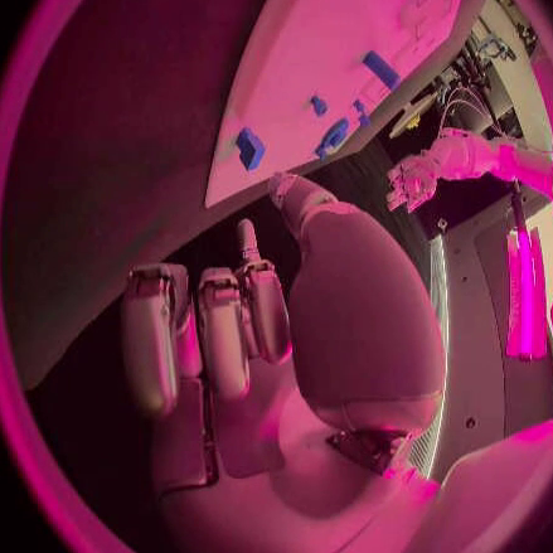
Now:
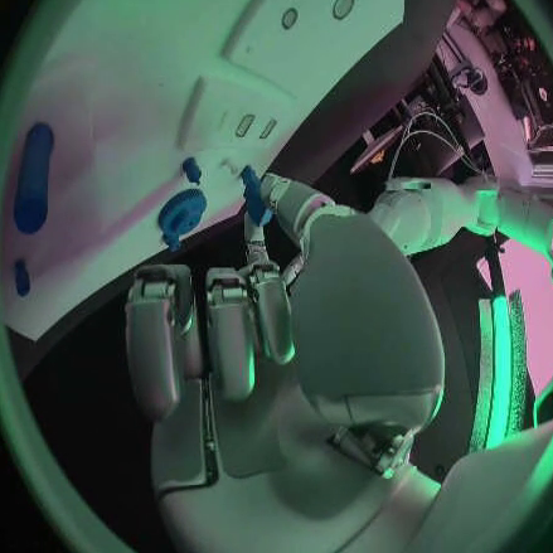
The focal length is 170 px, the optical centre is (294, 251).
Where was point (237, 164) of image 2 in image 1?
[361, 107]
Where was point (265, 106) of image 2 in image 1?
hidden
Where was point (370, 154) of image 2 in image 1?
[407, 119]
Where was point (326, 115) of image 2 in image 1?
[400, 88]
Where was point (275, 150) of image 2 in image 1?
[374, 107]
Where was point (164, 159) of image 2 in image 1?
[354, 96]
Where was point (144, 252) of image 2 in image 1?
[300, 158]
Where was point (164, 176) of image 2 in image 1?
[346, 106]
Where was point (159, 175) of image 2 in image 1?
[346, 104]
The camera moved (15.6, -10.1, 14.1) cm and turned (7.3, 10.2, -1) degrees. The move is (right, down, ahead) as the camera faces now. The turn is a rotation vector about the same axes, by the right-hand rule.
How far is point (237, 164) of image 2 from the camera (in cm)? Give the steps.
Same point in image 1: (361, 107)
Lens distortion: too large to triangulate
Depth ≈ 19.5 cm
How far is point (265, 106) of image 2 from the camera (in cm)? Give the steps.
Same point in image 1: hidden, so can't triangulate
Depth ≈ 13.4 cm
